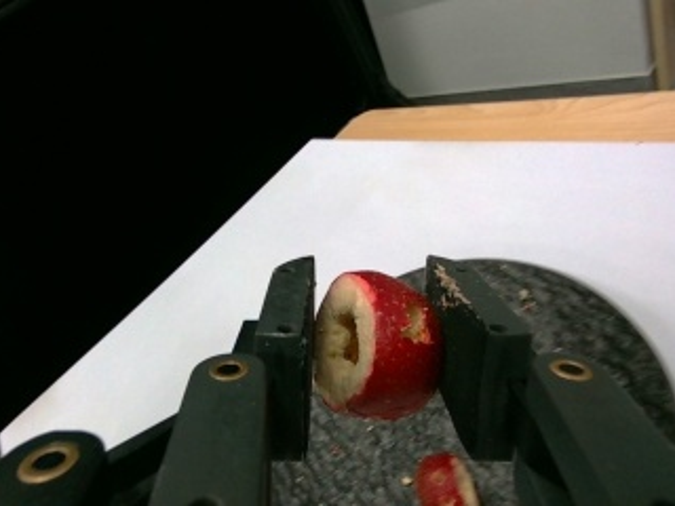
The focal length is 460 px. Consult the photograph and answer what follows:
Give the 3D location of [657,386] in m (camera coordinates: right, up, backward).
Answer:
(0.136, -0.057, -0.196)

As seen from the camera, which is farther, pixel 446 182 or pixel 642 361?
pixel 446 182

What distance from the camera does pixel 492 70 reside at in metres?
1.10

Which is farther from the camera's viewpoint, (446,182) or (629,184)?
(446,182)

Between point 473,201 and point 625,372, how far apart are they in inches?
7.59

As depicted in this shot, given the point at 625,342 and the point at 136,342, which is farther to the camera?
the point at 136,342

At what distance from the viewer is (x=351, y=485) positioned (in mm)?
242

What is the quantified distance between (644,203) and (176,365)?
38.9 cm

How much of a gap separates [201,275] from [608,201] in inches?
15.64

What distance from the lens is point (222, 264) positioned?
1.667 feet

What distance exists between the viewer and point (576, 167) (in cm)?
34.4

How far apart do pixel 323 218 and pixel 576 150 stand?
9.21 inches

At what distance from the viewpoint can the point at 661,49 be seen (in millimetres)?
871

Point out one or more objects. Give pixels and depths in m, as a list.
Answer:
- plate [581,317]: 0.238 m

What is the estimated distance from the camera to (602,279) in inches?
10.62

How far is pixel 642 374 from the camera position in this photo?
0.664 ft

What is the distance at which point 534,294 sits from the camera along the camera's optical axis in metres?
0.26

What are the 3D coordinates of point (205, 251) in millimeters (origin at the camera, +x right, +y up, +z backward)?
(-159, 1, -551)
